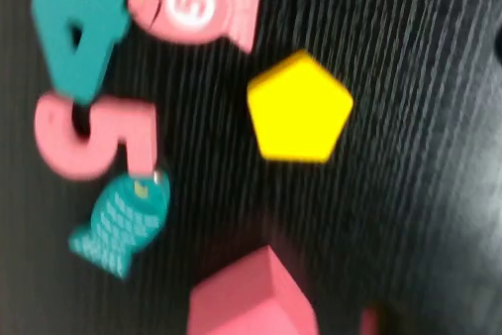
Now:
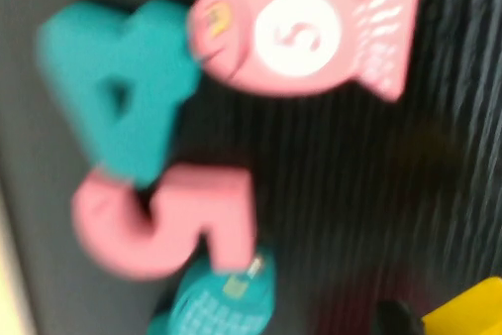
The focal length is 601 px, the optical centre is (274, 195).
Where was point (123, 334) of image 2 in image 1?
[53, 235]
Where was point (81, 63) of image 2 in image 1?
[53, 10]
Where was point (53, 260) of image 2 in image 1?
[8, 166]
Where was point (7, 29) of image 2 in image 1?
out of view
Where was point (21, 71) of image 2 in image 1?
[8, 18]
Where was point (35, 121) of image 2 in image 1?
[12, 55]
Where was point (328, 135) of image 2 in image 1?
[211, 80]
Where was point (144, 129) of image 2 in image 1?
[89, 59]
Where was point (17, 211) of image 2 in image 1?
out of view
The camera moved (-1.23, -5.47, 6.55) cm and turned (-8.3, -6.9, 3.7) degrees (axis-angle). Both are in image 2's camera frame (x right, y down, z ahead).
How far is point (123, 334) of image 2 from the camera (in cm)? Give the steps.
Same point in image 1: (53, 235)
Lens distortion: small
With the camera's turn undone = (53, 235) rotated by (8.3, 6.9, -3.7) degrees = (132, 159)
Parallax in y = 159 - 334 = -175 px
Pixels from centre = 159 - 195 = -36 px
Depth = (focal length · move down - pixels from centre · move ahead) / parallax = (601 · (-5.47) - (-36) · 6.55) / (-175) = (-3287.47 - (-235.8)) / (-175) = -3051.67 / (-175) = 17.4 cm
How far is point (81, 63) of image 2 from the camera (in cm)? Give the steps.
Same point in image 1: (53, 10)
Lens distortion: small
With the camera's turn undone = (53, 10) rotated by (8.3, 6.9, -3.7) degrees = (108, -68)
Parallax in y = -68 - 63 = -131 px
Pixels from centre = -68 - 195 = -263 px
Depth = (focal length · move down - pixels from centre · move ahead) / parallax = (601 · (-5.47) - (-263) · 6.55) / (-131) = (-3287.47 - (-1722.65)) / (-131) = -1564.82 / (-131) = 11.9 cm
